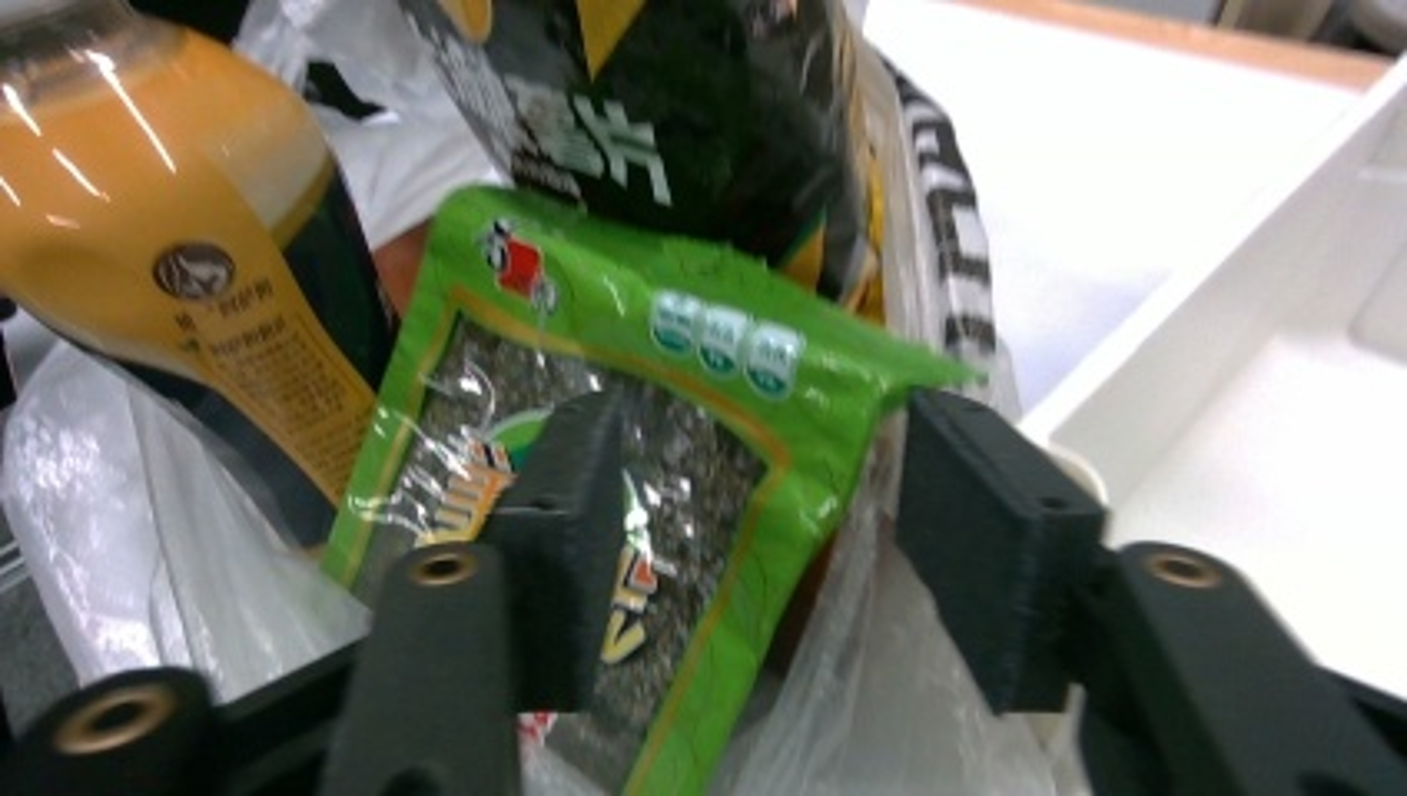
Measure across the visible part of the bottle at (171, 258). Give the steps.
True span ≈ 5.6 cm
Endpoints: (94, 350), (302, 104)
Apparent span = √((302 - 94)² + (350 - 104)²) = 322 px
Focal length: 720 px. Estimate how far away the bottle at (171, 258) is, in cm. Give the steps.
Depth = focal length · true span / apparent span = 720 · 5.6 / 322 = 12.5 cm
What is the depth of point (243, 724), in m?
0.058
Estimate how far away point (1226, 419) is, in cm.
20.4
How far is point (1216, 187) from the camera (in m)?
0.281
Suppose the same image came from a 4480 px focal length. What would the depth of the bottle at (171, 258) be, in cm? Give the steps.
Depth = focal length · true span / apparent span = 4480 · 5.6 / 322 = 77.9 cm
